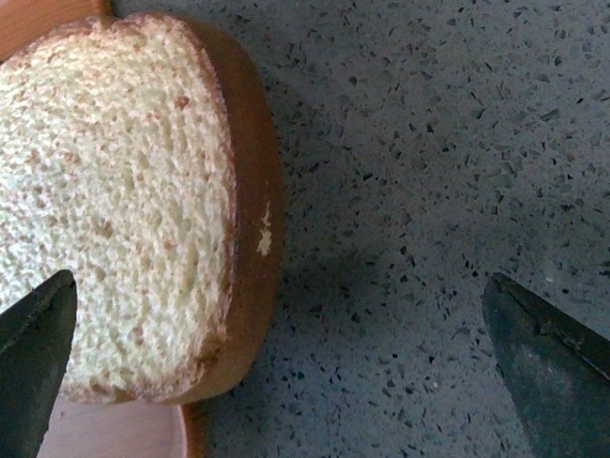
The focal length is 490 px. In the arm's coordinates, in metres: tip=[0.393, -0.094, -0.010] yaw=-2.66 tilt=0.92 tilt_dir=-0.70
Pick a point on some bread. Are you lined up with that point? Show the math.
Bread: pixel (111, 152)
Going straight down, the gripper lands at: (334, 299)
Error right in the picture ≈ -0.049 m
Error up in the picture ≈ 0.037 m
Picture right, in the arm's axes = (cos(yaw), sin(yaw)) = (cos(-2.66), sin(-2.66)) = (-0.886, -0.463)
Picture up, in the arm's axes = (-sin(yaw), cos(yaw)) = (0.463, -0.886)
Move = error right · picture right + error up · picture up = -0.049 · (-0.886, -0.463) + 0.037 · (0.463, -0.886) = (0.061, -0.010) m
Goal = tip + move = (0.393, -0.094) + (0.061, -0.010) = (0.454, -0.104) m
Length of the move = √(0.061² + (-0.010)²) = 0.062 m
Lined up (within 0.02 m)? 0.062 ≥ 0.02, so no
